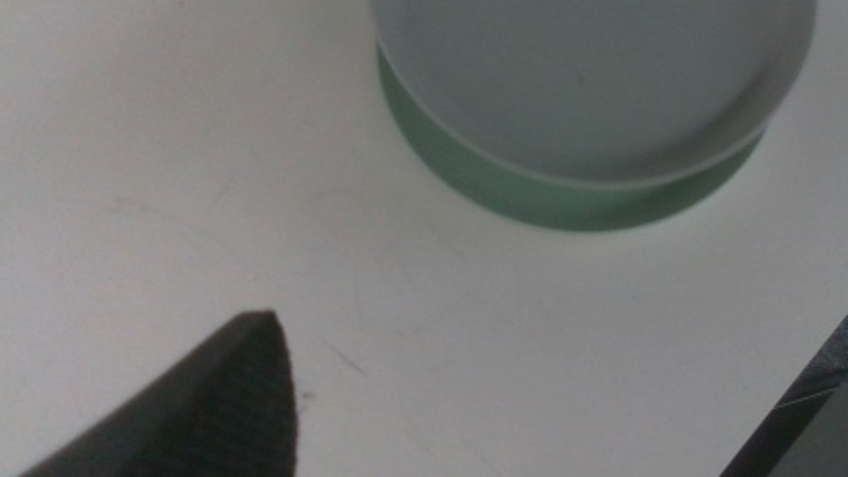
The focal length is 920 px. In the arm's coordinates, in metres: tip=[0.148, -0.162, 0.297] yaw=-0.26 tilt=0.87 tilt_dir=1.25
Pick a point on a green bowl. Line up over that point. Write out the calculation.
Green bowl: at (572, 201)
Where the gripper would land: below the image
Error right in the image ≈ 0.017 m
Error up in the image ≈ 0.129 m
Image right, in the arm's axes = (cos(yaw), sin(yaw)) = (cos(-0.26), sin(-0.26)) = (0.966, -0.257)
Image up, in the arm's axes = (-sin(yaw), cos(yaw)) = (0.257, 0.966)
Move = error right · image right + error up · image up = 0.017 · (0.966, -0.257) + 0.129 · (0.257, 0.966) = (0.050, 0.120) m
New position = tip + move = (0.148, -0.162) + (0.050, 0.120) = (0.198, -0.042) m
Length of the move = √(0.050² + 0.120²) = 0.130 m
Lined up to begin with (within 0.02 m)? 0.130 ≥ 0.02, so no
